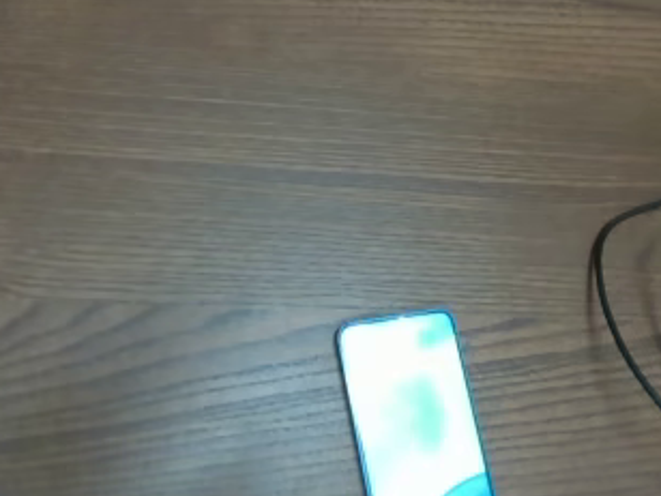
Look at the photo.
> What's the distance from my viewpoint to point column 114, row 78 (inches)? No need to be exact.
17
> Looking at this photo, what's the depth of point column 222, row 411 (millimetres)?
392
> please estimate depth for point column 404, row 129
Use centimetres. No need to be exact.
47
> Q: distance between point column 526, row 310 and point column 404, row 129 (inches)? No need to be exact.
6
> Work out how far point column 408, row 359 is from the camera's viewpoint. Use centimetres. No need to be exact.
42
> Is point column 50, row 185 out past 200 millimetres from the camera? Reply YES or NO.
YES
